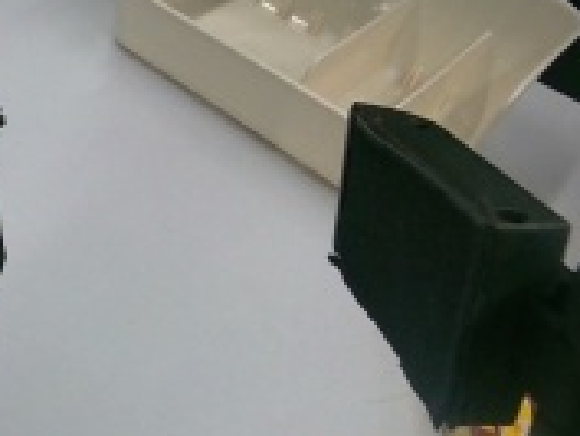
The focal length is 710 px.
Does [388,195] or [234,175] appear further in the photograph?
[234,175]

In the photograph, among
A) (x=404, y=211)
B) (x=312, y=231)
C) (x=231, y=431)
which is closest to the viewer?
(x=404, y=211)

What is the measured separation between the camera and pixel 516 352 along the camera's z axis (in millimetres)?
90

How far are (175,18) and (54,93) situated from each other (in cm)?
8.0

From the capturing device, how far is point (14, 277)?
29.4cm

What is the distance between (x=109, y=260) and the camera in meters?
0.319

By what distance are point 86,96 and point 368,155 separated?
31.8 centimetres

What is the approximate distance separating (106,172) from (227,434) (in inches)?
5.81

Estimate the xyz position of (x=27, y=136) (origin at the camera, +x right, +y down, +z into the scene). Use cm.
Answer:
(-13.7, -4.3, 35.5)

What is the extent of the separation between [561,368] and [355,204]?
0.118ft

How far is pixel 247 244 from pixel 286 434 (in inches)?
3.86

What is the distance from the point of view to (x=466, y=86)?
45.0 cm

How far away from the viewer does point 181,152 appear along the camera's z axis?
38.5 cm

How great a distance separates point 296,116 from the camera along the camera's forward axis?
1.244ft

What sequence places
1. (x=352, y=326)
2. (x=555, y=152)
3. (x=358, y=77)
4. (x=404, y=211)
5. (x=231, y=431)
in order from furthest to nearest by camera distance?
(x=555, y=152) > (x=358, y=77) > (x=352, y=326) > (x=231, y=431) > (x=404, y=211)

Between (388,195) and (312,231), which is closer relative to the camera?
(388,195)

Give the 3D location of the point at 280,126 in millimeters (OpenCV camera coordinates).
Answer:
(-7, -49, 389)

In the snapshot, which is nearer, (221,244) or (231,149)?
(221,244)

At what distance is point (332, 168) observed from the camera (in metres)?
0.388

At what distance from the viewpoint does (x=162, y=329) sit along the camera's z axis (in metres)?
0.304

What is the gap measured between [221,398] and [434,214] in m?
0.219

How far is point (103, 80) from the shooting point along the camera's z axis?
15.97 inches

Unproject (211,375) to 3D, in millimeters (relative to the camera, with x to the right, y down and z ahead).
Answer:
(-33, 65, 298)
